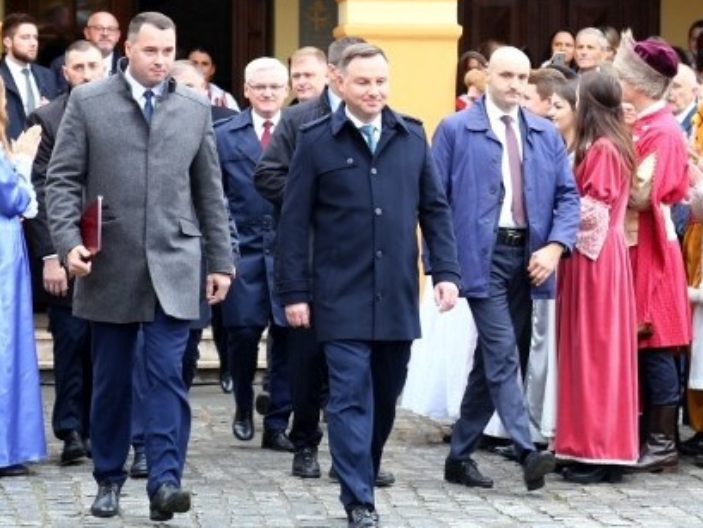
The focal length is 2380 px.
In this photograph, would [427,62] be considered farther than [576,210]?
Yes

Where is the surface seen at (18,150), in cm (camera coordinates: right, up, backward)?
(-151, 51, -1079)

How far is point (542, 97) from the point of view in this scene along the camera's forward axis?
11.2m

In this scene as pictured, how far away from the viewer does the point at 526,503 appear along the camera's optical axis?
387 inches

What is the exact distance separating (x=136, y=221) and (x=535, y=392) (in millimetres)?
2615

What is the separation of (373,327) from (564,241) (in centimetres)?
149

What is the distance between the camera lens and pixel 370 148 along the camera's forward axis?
9076mm

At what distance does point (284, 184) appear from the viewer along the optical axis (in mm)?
10052

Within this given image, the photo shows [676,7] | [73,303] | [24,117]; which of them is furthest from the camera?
[676,7]

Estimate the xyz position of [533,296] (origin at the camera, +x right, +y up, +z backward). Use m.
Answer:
(0.79, -0.14, -10.30)

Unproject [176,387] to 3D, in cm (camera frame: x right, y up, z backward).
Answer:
(-66, -46, -894)

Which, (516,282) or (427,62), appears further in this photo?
(427,62)

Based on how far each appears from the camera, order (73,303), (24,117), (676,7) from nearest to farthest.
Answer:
(73,303) → (24,117) → (676,7)

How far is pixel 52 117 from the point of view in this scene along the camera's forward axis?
10.9 m

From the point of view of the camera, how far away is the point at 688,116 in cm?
1206

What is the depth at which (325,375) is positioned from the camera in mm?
10882

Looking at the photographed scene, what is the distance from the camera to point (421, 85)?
15.3m

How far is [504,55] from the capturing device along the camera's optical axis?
33.3 ft

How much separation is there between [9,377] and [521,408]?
221cm

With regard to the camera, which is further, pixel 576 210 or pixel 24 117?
pixel 24 117

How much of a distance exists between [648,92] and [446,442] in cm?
214

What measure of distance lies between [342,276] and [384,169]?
1.53ft

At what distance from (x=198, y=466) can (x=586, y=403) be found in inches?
69.2
